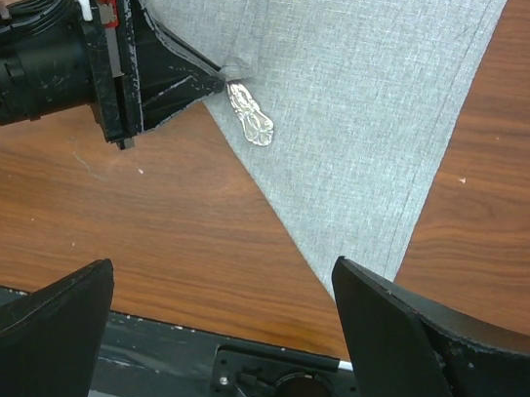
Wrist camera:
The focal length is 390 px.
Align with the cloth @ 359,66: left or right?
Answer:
right
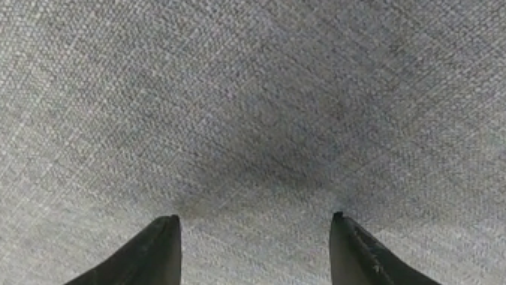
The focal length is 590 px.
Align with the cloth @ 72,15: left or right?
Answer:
left
